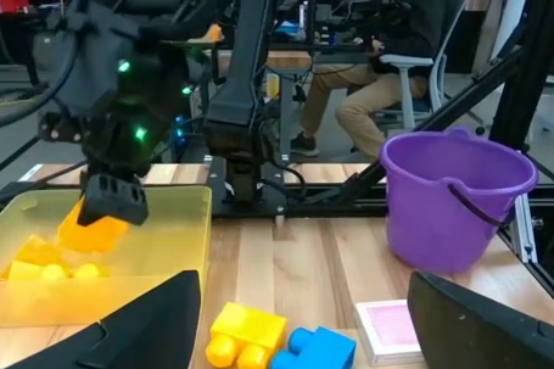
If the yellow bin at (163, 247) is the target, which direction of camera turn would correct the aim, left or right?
Left.
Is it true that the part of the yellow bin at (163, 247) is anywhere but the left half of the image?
No.
